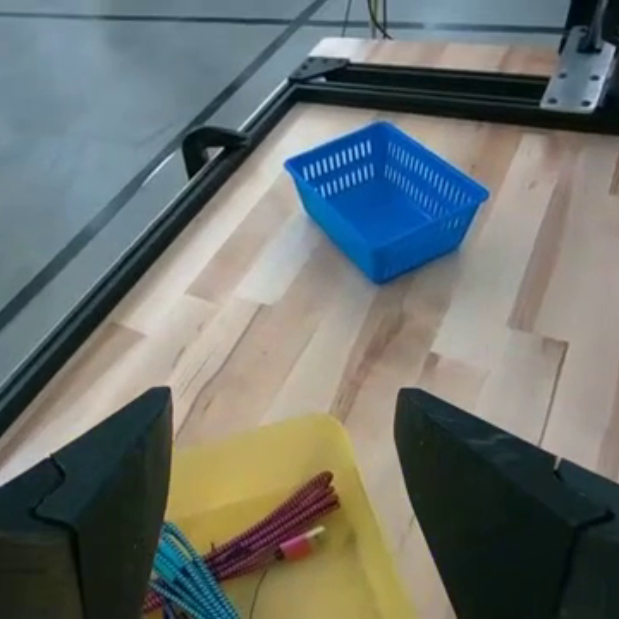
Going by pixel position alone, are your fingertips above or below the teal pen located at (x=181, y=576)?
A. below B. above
B
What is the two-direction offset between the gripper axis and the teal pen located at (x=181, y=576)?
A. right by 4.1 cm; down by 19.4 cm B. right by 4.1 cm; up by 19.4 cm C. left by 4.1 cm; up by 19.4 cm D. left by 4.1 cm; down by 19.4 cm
D
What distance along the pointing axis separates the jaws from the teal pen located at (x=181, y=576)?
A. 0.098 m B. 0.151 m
B
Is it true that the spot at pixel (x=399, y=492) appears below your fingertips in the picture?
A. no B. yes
B
